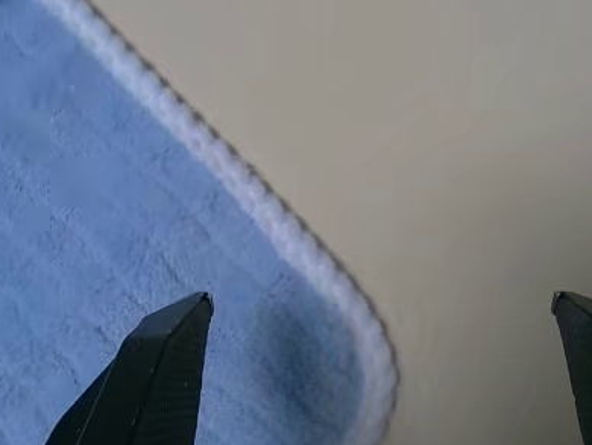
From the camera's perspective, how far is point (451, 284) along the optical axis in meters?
0.172

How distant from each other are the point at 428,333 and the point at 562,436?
0.163 ft

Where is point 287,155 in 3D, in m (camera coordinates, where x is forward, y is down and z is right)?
(0.180, -0.019, -0.002)

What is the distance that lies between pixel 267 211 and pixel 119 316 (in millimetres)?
55

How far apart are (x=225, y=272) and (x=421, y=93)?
0.078 meters

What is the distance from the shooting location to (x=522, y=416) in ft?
0.547

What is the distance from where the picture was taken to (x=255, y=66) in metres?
0.182

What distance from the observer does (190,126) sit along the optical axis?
0.184 metres

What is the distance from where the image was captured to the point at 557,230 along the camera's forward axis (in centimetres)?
16.9

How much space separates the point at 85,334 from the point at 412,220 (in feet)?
0.339

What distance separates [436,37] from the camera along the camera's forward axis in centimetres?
17.6

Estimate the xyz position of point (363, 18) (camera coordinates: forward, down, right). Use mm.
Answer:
(179, -59, 20)

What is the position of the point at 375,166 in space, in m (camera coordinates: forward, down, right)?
(0.177, -0.016, 0.023)

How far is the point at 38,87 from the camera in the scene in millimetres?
190

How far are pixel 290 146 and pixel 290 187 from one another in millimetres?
12

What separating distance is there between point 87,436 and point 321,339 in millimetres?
101

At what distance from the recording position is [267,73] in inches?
7.16

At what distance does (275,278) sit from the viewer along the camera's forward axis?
177 millimetres
